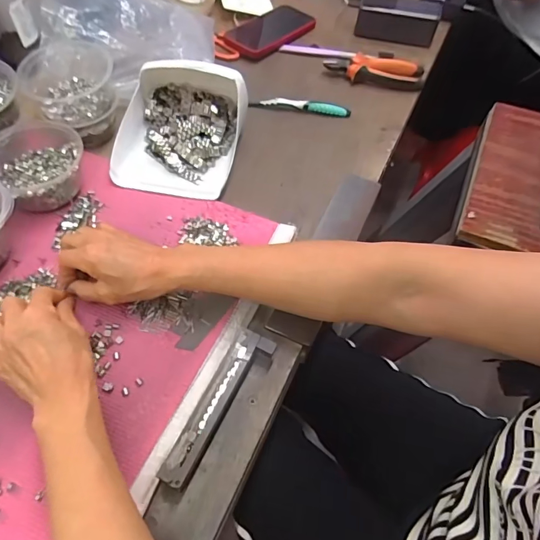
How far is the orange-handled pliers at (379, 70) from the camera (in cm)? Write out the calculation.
Edge pixels: (323, 63), (423, 78)
Actual size across the line of sight ≈ 15.9 cm
Size in the image = √((423 - 323)² + (78 - 63)²) = 101 px
Focal length ≈ 430 px
Distance from the camera = focal length · actual size / size in the image = 430 · 15.9 / 101 = 67.7 cm
